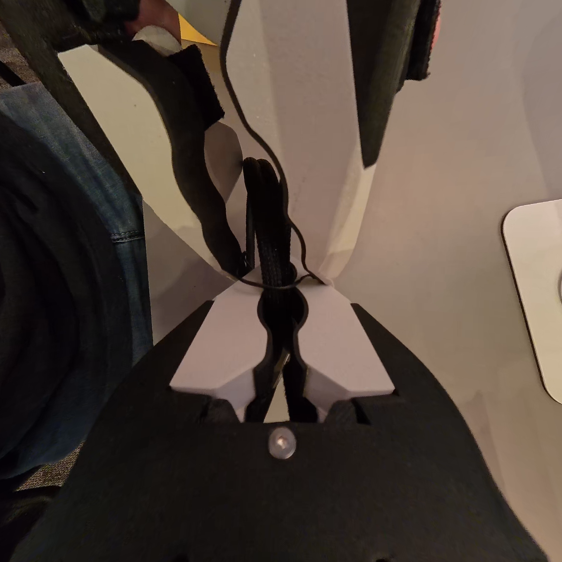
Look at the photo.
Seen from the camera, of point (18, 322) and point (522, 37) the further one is point (522, 37).
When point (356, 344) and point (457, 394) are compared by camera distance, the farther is point (457, 394).
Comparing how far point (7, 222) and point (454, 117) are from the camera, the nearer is point (7, 222).
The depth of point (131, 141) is 7 cm.
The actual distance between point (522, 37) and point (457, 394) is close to 45 cm.
